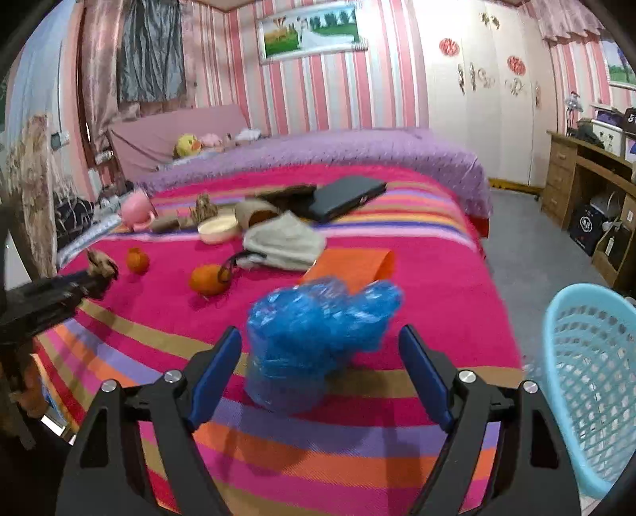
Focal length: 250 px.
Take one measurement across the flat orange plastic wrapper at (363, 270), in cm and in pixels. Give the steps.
True size ≈ 6.9 cm
Edges: (309, 270), (393, 271)
Apparent size = sqrt((393 - 309)^2 + (271 - 270)^2) = 84 px
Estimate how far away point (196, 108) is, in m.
2.019
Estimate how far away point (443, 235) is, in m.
0.249
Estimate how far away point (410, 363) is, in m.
0.094
